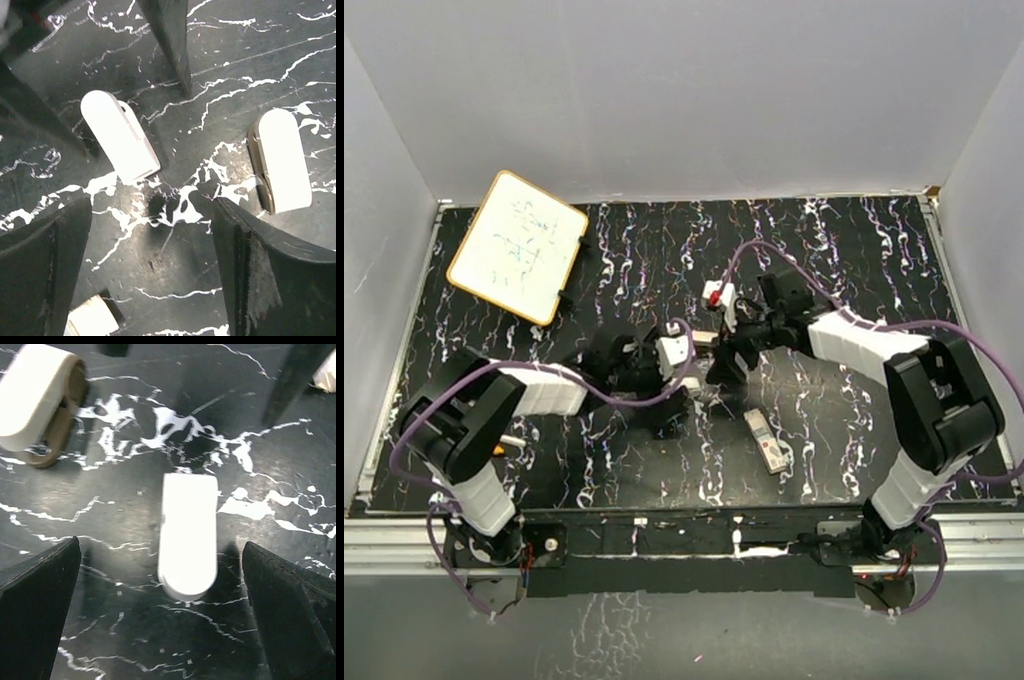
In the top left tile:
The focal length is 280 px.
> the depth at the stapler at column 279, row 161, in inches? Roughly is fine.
About 6 inches.
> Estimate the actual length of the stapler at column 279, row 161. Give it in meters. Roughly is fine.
My estimate is 0.06 meters.
